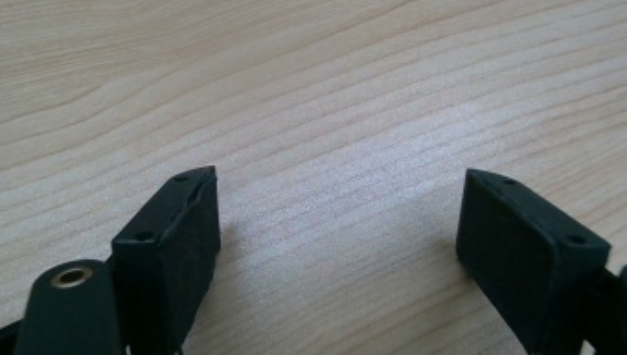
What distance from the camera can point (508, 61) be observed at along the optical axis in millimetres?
142

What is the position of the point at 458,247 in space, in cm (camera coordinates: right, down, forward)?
(3.8, 1.8, 10.5)

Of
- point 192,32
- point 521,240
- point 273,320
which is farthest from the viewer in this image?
point 192,32

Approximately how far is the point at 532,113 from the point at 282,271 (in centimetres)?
9.5

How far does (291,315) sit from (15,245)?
7.5 centimetres

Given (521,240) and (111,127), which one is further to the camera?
(111,127)

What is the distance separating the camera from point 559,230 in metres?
0.07

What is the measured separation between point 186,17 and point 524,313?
0.465 feet

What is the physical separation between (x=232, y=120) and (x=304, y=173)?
30mm

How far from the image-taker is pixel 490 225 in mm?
83

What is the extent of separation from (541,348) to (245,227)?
0.07 m

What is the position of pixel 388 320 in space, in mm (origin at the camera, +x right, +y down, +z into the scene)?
(18, 35, 97)

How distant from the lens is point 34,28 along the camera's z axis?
0.14 meters

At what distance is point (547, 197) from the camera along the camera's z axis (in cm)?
11.6

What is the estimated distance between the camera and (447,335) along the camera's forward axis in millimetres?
96

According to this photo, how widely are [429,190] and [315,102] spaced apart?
0.04 m

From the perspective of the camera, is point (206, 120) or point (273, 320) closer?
point (273, 320)

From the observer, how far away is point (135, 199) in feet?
0.36

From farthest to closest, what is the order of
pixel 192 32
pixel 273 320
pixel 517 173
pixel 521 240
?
pixel 192 32 > pixel 517 173 > pixel 273 320 > pixel 521 240

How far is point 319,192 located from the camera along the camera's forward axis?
0.11 m

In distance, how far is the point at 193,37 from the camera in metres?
0.14

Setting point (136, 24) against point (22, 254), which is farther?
point (136, 24)

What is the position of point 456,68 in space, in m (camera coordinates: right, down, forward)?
(0.050, -0.038, 0.139)
